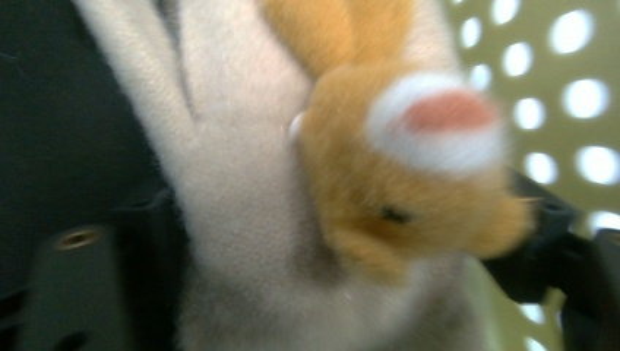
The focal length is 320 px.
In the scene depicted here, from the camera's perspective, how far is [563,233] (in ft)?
0.219

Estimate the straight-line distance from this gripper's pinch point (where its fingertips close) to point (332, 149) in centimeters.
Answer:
3.9

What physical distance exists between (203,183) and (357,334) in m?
0.053

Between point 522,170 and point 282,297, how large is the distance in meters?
0.074

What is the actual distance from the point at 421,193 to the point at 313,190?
25mm

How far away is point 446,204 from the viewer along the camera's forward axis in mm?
71

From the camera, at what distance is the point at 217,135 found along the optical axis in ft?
0.255

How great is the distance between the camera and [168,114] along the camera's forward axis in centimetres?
7.6

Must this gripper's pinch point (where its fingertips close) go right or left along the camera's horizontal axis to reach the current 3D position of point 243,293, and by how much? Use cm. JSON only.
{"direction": "left", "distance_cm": 2.6}

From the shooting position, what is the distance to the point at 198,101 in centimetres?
7.8

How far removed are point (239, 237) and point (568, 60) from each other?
8.7 cm

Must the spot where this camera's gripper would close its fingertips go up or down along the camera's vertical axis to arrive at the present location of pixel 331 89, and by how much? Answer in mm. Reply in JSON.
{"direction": "up", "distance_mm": 27}

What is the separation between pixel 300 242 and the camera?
77 mm

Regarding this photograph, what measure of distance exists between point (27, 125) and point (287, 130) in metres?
0.065

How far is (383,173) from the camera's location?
73 millimetres

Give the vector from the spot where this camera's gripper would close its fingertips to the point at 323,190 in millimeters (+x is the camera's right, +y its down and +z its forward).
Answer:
(-7, -3, -36)

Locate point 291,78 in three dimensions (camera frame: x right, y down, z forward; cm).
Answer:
(-0.4, -2.4, 8.0)

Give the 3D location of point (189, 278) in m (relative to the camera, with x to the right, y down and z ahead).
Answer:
(-0.029, 0.025, 0.077)

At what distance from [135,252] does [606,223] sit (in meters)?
0.103

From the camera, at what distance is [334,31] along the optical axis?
8.0 cm

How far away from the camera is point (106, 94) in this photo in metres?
0.077

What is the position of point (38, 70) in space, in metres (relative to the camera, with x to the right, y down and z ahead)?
(-0.069, -0.027, 0.080)
